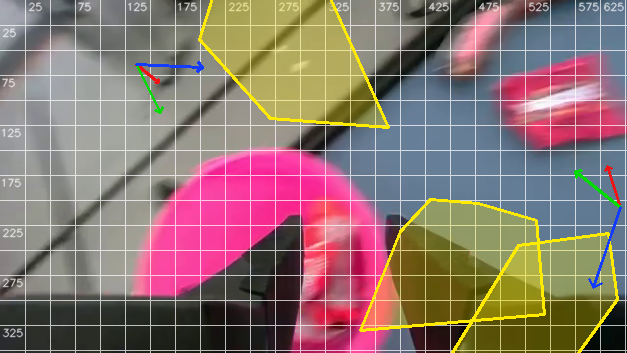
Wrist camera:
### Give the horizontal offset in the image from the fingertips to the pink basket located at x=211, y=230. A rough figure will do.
left 9 cm

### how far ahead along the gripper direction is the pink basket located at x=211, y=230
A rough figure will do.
11 cm

